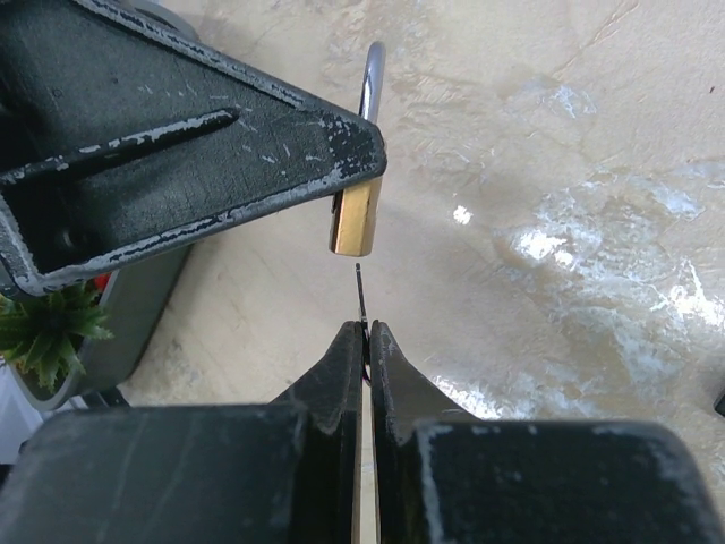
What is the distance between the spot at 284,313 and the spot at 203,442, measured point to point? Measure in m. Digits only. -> 0.287
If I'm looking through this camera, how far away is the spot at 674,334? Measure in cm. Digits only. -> 18.7
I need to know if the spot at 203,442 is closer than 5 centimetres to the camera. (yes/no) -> yes
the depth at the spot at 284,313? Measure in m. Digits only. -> 0.316
